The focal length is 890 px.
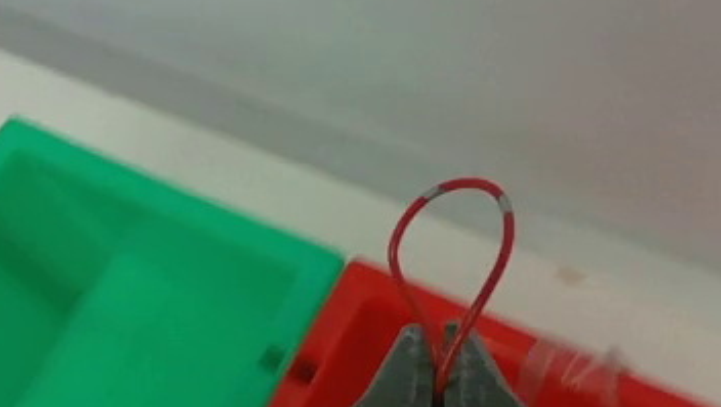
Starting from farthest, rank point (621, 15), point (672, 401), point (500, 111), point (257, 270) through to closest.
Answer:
1. point (500, 111)
2. point (257, 270)
3. point (621, 15)
4. point (672, 401)

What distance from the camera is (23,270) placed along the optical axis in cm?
30.3

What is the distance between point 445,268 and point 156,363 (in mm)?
110

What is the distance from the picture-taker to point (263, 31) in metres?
0.343

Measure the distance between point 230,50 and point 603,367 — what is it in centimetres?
21.2

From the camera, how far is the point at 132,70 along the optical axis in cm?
40.7

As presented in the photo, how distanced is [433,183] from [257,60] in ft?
0.282

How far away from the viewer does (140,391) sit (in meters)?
0.320

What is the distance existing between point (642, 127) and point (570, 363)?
94 millimetres

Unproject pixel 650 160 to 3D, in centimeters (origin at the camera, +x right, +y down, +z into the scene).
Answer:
(9.8, -1.5, 29.0)

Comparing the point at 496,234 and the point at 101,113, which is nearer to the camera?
the point at 496,234

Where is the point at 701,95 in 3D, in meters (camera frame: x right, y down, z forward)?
(0.100, -0.032, 0.252)

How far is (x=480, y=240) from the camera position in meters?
0.335

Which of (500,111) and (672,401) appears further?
(500,111)

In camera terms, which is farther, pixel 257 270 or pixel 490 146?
pixel 490 146

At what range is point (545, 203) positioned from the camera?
0.342 metres

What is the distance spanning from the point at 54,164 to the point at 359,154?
0.430 ft

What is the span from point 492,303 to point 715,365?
8.1 centimetres

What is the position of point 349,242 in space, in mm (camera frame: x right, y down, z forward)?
(-3, 15, 340)

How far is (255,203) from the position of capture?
355 mm

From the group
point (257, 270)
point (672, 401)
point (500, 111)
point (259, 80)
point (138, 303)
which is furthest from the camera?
point (259, 80)

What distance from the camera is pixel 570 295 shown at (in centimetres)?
31.7

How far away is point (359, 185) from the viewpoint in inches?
14.23
